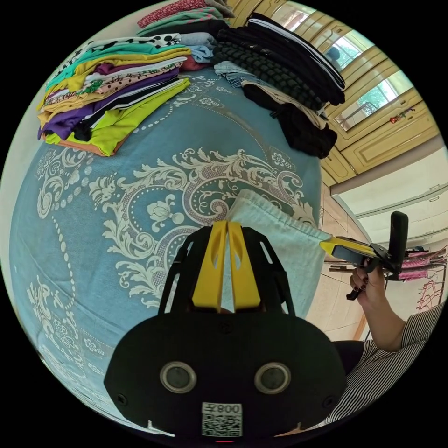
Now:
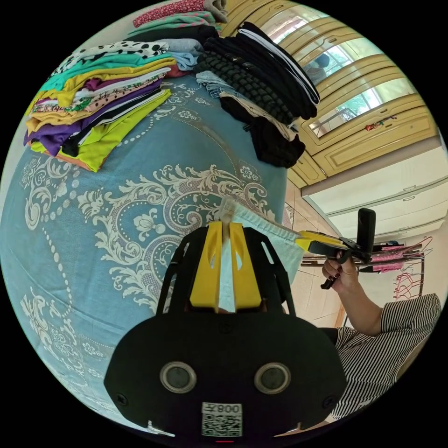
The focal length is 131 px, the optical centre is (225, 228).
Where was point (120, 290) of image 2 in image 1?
[126, 289]
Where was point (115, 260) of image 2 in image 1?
[123, 252]
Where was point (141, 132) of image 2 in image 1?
[160, 118]
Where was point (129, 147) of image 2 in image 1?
[147, 132]
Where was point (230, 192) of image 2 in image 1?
[261, 180]
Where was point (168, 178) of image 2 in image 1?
[190, 161]
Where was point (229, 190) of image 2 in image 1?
[261, 177]
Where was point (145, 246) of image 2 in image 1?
[159, 238]
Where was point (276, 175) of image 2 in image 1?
[311, 164]
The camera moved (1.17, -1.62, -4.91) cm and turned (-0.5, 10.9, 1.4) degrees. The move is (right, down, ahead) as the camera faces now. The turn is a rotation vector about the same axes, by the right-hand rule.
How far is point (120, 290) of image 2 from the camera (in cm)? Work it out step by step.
In image 1: (126, 289)
Lens distortion: too large to triangulate
Estimated depth ~ 17.8 cm
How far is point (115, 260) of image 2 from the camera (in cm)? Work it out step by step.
In image 1: (123, 252)
Lens distortion: too large to triangulate
Estimated depth ~ 18.4 cm
